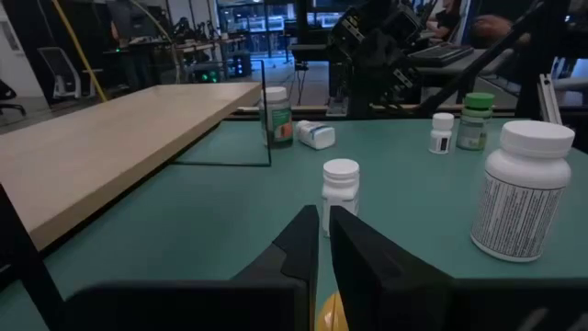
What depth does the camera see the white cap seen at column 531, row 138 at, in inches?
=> 9.6 in.
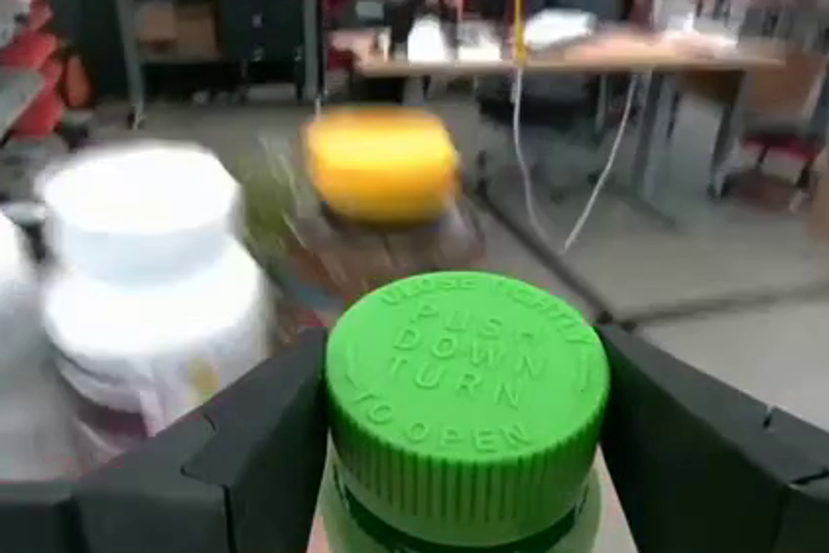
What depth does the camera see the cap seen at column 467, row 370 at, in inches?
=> 3.7 in.
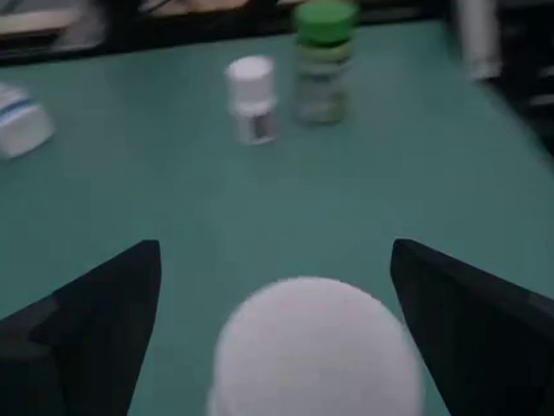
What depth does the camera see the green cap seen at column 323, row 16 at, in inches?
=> 12.5 in.
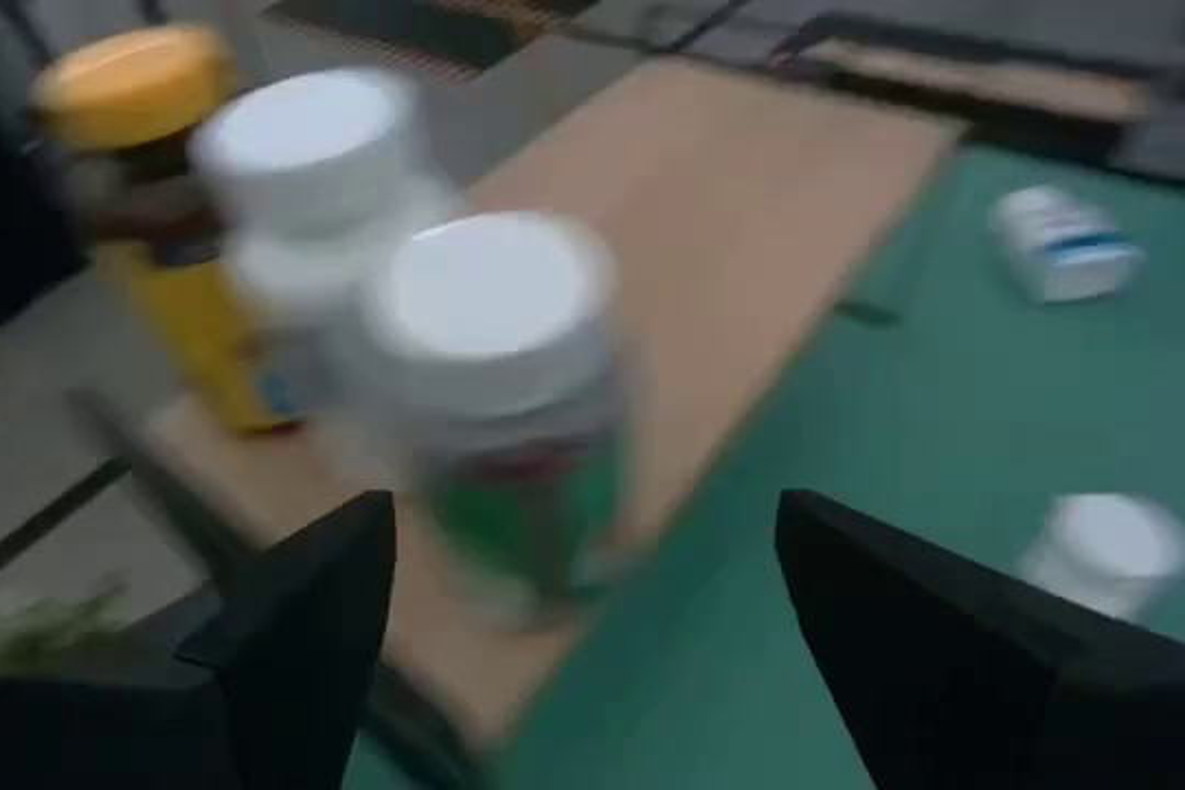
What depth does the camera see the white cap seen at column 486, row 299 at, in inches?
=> 5.8 in.
